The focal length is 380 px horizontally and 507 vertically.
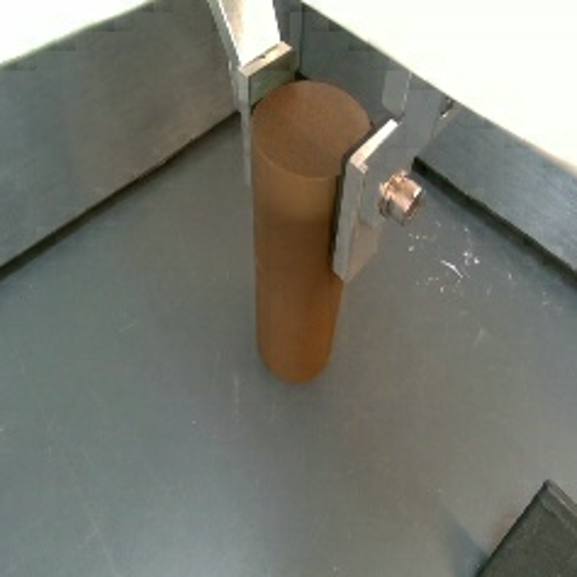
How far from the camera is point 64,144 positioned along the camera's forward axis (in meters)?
0.223

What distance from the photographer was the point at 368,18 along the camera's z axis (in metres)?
0.079

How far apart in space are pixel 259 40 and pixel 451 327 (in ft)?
0.499

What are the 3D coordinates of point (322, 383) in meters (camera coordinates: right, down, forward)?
(0.017, 0.036, 0.194)

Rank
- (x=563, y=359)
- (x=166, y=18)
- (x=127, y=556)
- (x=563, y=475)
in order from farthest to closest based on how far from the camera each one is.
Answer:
1. (x=166, y=18)
2. (x=563, y=359)
3. (x=563, y=475)
4. (x=127, y=556)

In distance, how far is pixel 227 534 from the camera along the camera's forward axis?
160 mm

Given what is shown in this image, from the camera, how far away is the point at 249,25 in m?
0.128

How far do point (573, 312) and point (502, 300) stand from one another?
0.040 m

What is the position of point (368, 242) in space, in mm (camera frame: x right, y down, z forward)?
(28, -12, 135)

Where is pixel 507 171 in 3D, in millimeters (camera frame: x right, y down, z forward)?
(137, -55, 239)

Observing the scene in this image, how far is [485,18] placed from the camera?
0.208ft

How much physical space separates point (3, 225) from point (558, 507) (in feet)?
0.927

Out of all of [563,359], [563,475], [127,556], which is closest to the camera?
[127,556]

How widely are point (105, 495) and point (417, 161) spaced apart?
0.812 ft

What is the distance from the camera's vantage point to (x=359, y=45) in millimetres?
287

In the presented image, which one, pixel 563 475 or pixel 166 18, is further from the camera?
pixel 166 18

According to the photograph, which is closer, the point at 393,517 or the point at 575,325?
the point at 393,517

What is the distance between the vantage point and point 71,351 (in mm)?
198

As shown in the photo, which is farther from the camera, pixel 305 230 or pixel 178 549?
pixel 178 549

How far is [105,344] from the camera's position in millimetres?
201

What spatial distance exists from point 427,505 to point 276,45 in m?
0.156

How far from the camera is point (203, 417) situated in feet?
0.603

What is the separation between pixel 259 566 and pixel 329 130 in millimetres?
131
